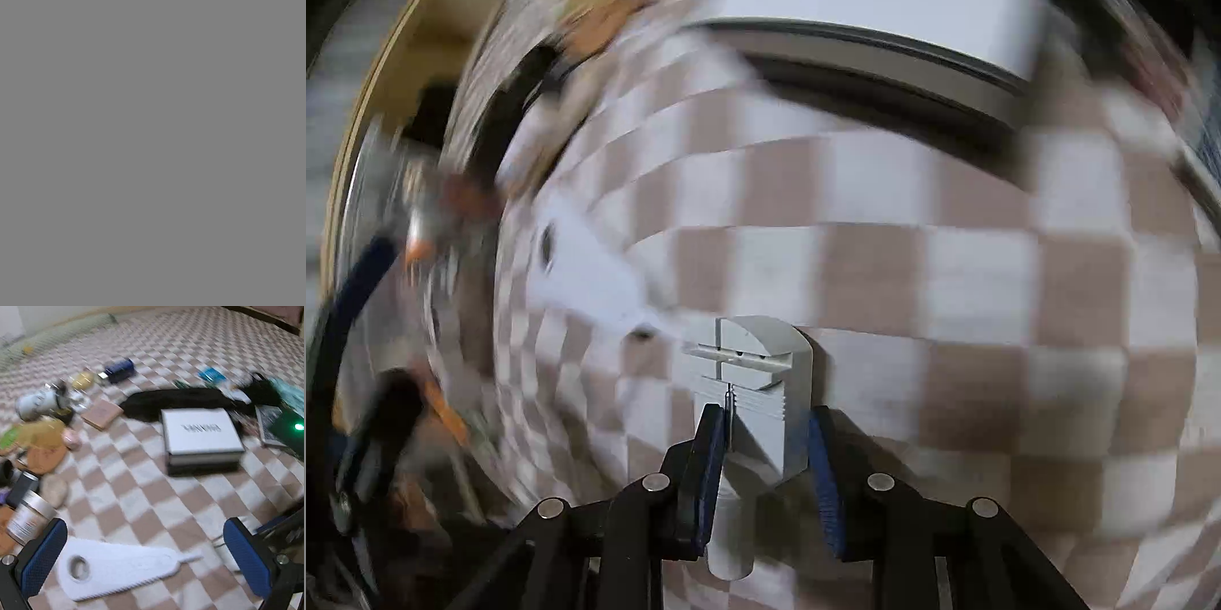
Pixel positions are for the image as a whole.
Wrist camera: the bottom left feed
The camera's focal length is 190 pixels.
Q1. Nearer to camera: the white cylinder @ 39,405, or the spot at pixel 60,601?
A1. The spot at pixel 60,601

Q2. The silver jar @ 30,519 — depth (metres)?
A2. Roughly 0.213 m

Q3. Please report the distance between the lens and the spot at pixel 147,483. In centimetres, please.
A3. Roughly 27.6 cm

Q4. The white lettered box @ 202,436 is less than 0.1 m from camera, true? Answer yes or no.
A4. No

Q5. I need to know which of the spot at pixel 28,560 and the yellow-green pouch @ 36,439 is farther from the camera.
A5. The yellow-green pouch @ 36,439

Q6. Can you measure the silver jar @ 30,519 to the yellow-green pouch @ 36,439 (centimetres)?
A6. Roughly 19.1 cm

